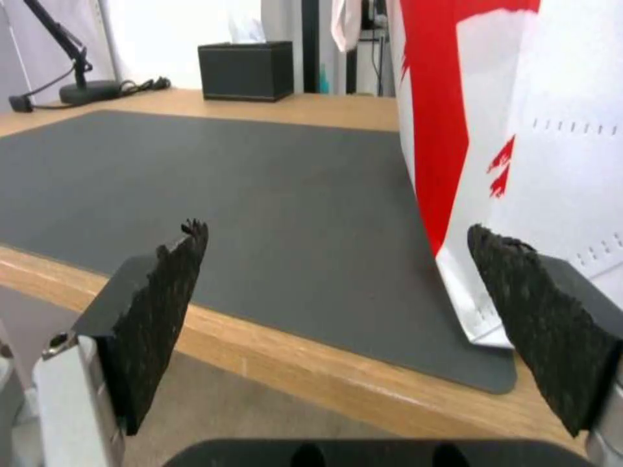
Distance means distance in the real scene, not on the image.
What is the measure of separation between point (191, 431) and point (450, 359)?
3.856ft

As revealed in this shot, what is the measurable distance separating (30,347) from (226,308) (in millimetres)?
1224

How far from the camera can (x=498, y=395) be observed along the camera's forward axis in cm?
18.0

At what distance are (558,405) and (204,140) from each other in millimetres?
533

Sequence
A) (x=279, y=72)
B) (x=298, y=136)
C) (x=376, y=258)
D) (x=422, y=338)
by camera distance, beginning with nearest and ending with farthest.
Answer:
(x=422, y=338), (x=376, y=258), (x=298, y=136), (x=279, y=72)

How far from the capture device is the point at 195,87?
945 millimetres

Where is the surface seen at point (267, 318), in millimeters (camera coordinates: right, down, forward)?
(-34, 46, 229)

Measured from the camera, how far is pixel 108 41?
3.284 feet

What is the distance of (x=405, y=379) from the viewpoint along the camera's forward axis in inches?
7.57

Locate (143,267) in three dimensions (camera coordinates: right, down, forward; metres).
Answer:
(-0.050, 0.007, 0.092)

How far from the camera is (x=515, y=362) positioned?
0.630ft

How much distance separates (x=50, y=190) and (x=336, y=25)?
1.275 ft

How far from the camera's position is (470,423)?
172mm

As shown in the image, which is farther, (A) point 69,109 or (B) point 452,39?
(A) point 69,109

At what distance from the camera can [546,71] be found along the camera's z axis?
0.145 m

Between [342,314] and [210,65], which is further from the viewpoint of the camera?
[210,65]

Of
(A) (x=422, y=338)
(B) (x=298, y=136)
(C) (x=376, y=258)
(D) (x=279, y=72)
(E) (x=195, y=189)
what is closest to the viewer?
(A) (x=422, y=338)

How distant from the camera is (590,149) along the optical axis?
14.6cm

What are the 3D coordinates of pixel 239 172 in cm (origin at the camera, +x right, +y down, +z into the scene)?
(-10.1, -6.3, 42.3)

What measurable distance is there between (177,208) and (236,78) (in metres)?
0.478

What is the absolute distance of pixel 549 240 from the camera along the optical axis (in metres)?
0.156

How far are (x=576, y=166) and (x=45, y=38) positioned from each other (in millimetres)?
1423

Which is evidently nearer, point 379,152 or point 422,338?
point 422,338
